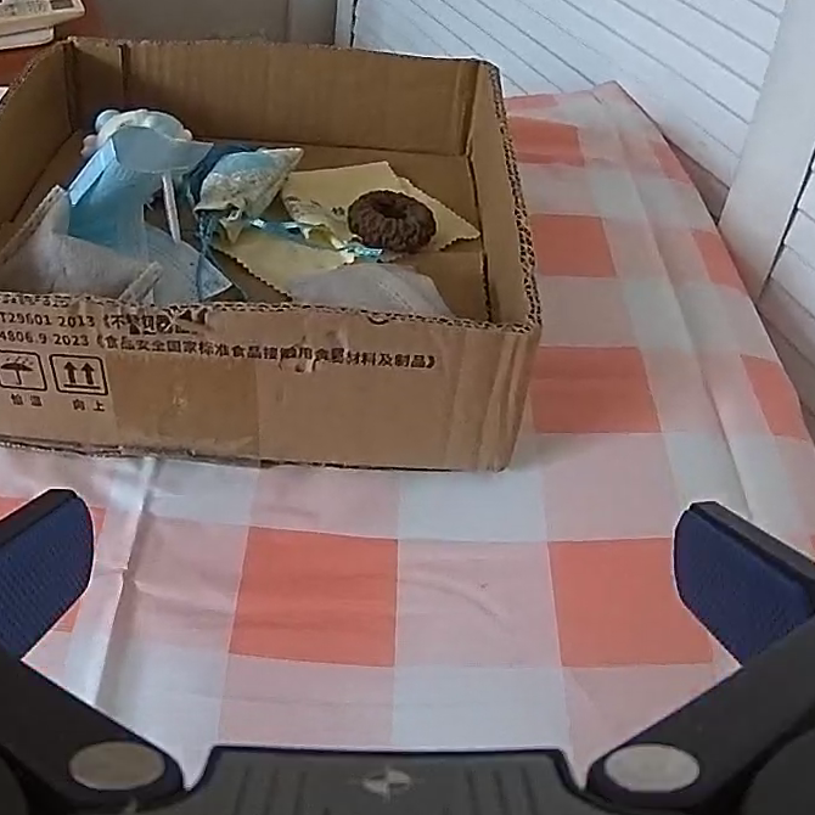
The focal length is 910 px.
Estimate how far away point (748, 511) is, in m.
0.34
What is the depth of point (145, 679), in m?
0.27
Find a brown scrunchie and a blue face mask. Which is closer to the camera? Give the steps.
Brown scrunchie: pixel (391, 221), depth ≈ 43.1 cm
Blue face mask: pixel (121, 189), depth ≈ 37.0 cm
Depths: 37.0 < 43.1
Closer: blue face mask
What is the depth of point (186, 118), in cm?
52.4
